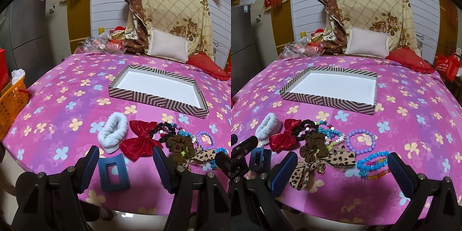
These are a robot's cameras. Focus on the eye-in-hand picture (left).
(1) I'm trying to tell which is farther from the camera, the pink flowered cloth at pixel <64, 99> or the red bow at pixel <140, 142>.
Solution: The pink flowered cloth.
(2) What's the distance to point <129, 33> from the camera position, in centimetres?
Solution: Approximately 86.5 centimetres.
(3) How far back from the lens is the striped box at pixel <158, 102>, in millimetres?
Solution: Approximately 299 millimetres.
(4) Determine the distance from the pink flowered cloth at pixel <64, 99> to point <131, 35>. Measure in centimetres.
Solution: Approximately 93.4 centimetres.
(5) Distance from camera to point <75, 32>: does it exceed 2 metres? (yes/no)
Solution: No.
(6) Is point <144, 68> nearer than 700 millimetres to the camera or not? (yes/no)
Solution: Yes.
